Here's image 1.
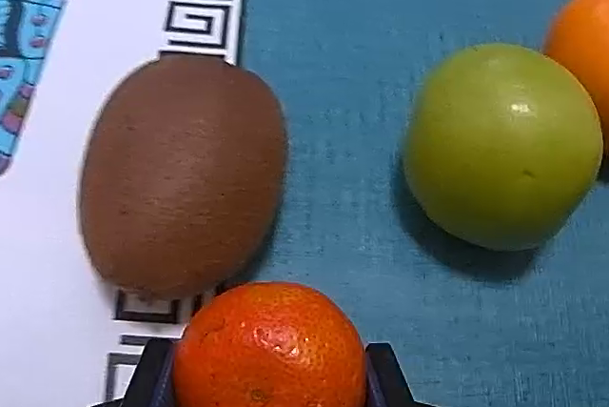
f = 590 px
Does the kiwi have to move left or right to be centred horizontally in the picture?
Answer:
right
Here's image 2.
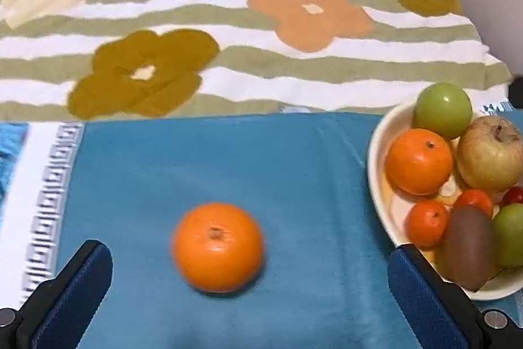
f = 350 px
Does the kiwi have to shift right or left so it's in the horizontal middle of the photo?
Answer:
left
